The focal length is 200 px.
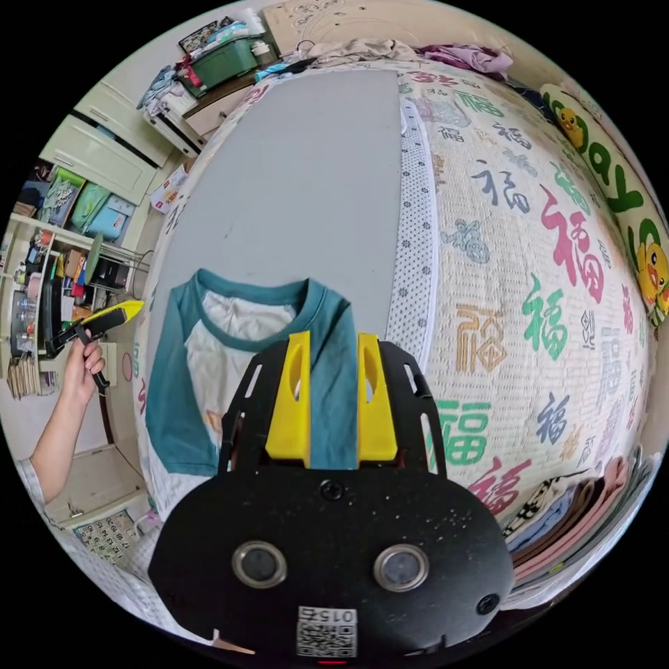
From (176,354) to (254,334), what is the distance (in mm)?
191

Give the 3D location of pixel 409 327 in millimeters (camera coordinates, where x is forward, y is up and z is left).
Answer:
(236, 17, -90)

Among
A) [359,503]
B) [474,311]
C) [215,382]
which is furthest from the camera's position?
[215,382]

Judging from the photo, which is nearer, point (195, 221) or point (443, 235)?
point (443, 235)

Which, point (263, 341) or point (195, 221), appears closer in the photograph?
point (263, 341)

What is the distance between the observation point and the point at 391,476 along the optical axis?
4.8cm

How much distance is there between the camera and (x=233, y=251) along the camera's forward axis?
28.5 cm

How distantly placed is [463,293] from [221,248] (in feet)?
1.286

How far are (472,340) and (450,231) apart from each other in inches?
6.27

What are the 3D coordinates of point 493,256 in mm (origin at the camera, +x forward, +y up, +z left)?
(216, 123, -228)

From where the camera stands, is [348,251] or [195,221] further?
[195,221]

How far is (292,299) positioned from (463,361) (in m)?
0.240

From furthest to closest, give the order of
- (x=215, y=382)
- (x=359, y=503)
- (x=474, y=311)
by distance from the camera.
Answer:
1. (x=215, y=382)
2. (x=474, y=311)
3. (x=359, y=503)

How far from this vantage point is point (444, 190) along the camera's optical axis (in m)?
0.234

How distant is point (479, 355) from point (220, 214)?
504 mm

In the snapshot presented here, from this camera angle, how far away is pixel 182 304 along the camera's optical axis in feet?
0.980

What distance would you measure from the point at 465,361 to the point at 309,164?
1.351ft

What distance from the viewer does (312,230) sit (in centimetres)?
26.0

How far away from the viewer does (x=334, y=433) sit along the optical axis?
0.773 feet

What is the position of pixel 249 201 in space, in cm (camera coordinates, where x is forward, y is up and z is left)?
(28.8, 25.7, 16.3)

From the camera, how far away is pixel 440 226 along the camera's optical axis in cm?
23.6

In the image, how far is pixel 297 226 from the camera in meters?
0.266

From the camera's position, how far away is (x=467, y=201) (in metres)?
0.225
